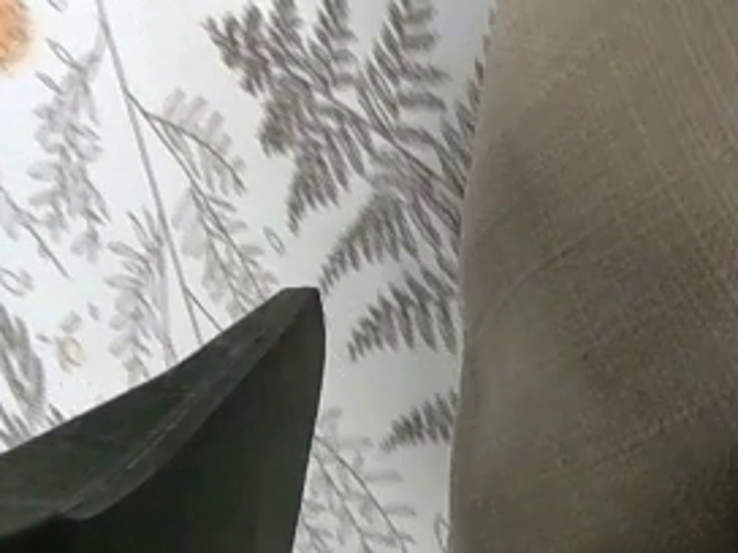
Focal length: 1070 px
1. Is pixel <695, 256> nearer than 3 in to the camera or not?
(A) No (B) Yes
A
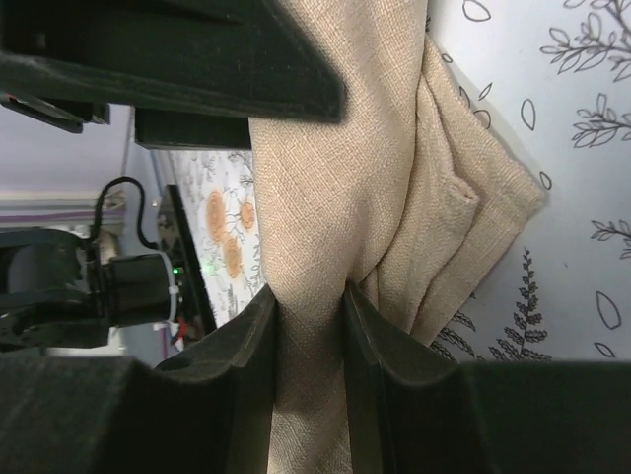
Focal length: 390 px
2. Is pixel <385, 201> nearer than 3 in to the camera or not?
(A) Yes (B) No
B
